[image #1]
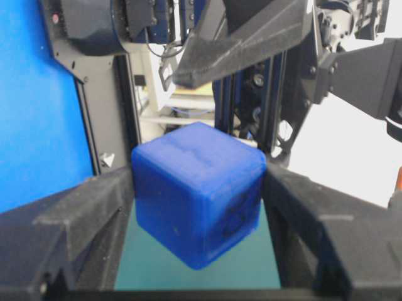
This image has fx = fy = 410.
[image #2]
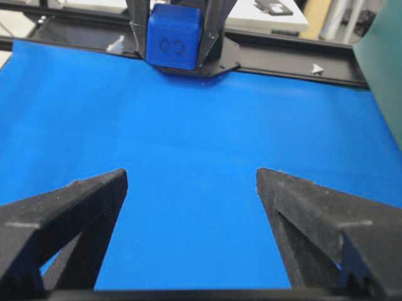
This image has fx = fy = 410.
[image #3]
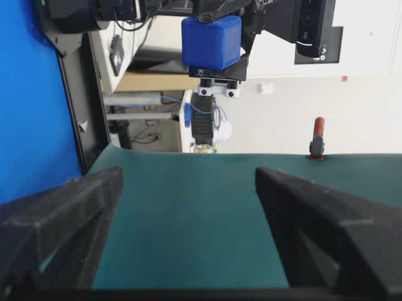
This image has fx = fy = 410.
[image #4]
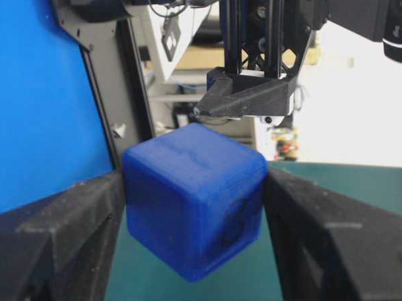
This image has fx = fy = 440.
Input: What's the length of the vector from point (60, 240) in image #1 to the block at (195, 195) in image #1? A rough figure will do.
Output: A straight line from point (60, 240) in image #1 to the block at (195, 195) in image #1 would be 2 inches long.
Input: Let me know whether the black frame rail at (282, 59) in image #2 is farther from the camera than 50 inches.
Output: no
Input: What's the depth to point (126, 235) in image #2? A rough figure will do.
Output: From the lens, point (126, 235) in image #2 is about 18 inches away.
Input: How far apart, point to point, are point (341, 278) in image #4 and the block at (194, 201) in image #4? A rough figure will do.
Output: The vector from point (341, 278) in image #4 to the block at (194, 201) in image #4 has a length of 2 inches.
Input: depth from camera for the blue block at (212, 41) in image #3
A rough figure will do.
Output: Along the camera's viewing axis, the blue block at (212, 41) in image #3 is 13 inches out.
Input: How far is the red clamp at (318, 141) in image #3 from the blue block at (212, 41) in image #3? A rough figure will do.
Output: Between the red clamp at (318, 141) in image #3 and the blue block at (212, 41) in image #3, the distance is 25 inches.
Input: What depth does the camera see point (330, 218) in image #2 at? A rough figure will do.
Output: The range from the camera to point (330, 218) in image #2 is 4 inches.
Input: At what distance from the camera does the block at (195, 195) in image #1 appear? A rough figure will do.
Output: In camera coordinates, the block at (195, 195) in image #1 has a depth of 5 inches.
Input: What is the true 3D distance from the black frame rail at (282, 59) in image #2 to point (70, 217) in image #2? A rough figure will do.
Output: From the black frame rail at (282, 59) in image #2 to point (70, 217) in image #2 it is 31 inches.
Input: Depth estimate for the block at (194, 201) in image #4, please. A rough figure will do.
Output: Looking through the camera, the block at (194, 201) in image #4 is about 5 inches away.
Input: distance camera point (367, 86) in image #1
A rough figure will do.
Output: The camera sees point (367, 86) in image #1 at a depth of 11 inches.
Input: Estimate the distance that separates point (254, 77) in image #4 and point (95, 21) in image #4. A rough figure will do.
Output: Measured point to point, point (254, 77) in image #4 and point (95, 21) in image #4 are 16 inches apart.
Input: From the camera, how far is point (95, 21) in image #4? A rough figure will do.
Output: Point (95, 21) in image #4 appears at a camera distance of 25 inches.
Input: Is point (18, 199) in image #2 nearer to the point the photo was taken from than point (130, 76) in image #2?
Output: yes
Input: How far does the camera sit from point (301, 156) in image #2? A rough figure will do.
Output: Point (301, 156) in image #2 has a depth from the camera of 24 inches.
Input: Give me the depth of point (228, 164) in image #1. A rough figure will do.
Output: The camera depth at point (228, 164) in image #1 is 6 inches.
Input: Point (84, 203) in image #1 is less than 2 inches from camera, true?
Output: no
